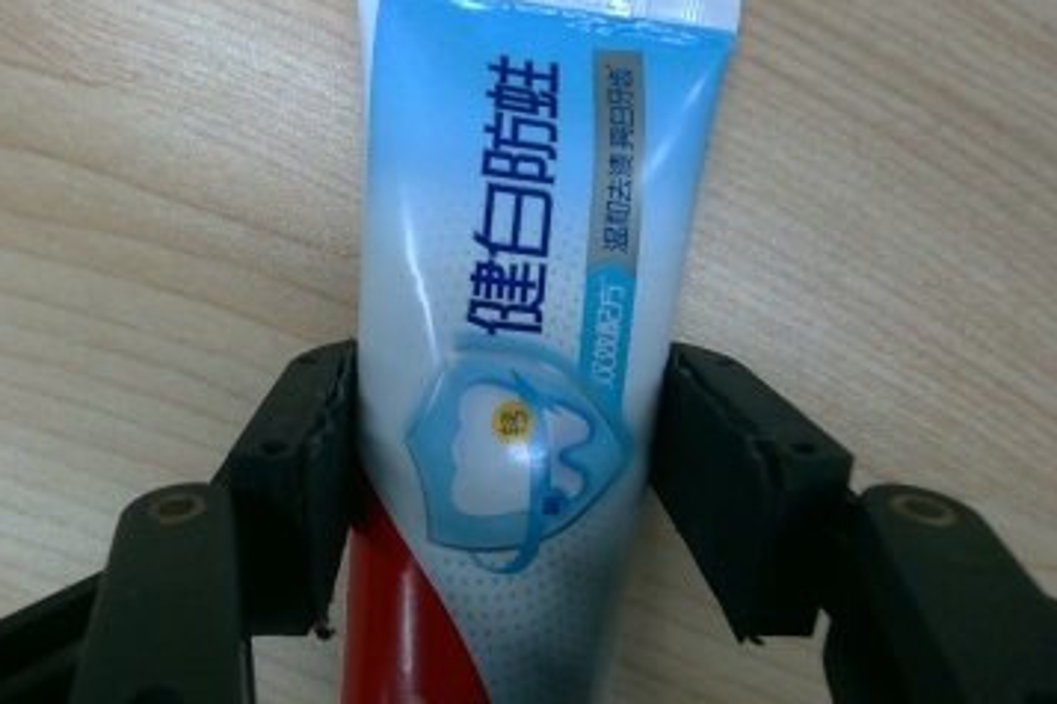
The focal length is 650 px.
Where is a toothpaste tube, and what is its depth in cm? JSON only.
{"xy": [540, 99], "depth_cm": 9.0}
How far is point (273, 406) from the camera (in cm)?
7.4
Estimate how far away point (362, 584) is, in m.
0.078
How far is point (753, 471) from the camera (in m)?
0.068
